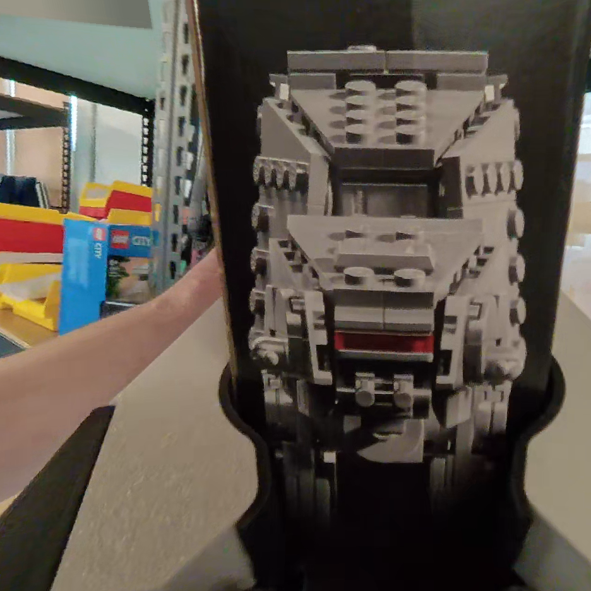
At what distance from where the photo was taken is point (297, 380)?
0.083 m

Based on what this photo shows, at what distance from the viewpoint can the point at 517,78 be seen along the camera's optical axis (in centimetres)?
6.6

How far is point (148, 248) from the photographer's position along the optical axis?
949 mm

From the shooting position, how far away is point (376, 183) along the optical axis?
0.242 feet

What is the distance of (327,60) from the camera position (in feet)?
0.235

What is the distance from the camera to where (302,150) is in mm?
75

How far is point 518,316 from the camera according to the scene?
7.5 centimetres

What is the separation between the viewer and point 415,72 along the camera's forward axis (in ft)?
0.226

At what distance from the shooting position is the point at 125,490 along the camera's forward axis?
0.077 metres

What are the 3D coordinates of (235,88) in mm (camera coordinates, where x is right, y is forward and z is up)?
(-7, 76, 29)
